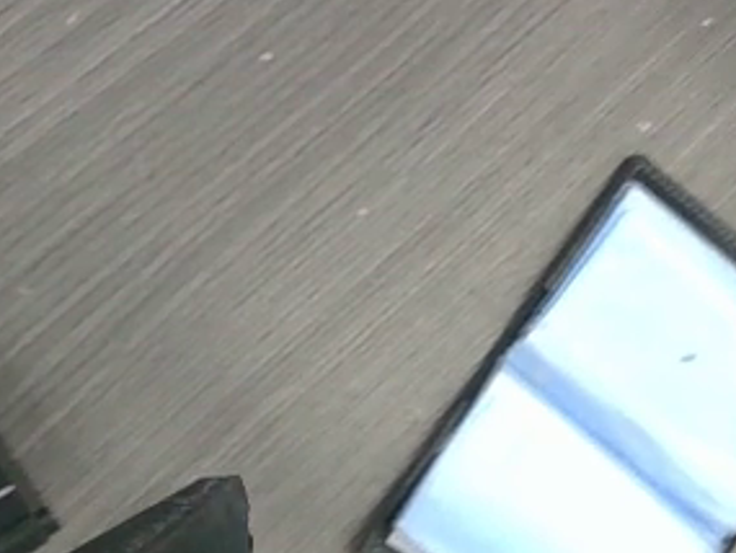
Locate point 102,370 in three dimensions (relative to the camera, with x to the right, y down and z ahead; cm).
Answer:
(-7.3, 2.7, 32.6)

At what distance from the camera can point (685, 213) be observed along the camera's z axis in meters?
0.359

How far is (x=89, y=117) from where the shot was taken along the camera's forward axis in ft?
1.099

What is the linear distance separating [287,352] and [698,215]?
141 millimetres

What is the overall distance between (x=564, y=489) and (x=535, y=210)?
8.9cm

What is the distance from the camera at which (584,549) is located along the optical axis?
1.086ft

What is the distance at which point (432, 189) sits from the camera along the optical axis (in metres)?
0.351

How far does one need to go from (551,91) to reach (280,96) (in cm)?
8.6

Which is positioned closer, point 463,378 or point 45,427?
point 45,427

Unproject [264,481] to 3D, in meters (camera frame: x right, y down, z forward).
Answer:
(-0.029, 0.060, 0.330)

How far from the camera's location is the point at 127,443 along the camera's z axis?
325 mm

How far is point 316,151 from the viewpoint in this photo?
0.346 m

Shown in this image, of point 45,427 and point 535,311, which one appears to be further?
point 535,311

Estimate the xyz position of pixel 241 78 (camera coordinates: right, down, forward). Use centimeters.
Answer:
(-3.6, -5.8, 34.5)

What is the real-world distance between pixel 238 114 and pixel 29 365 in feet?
0.304

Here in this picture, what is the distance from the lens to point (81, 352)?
0.326 m

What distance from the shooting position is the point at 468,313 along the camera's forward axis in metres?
0.347

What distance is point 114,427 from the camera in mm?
325

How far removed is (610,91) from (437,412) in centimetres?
12.0
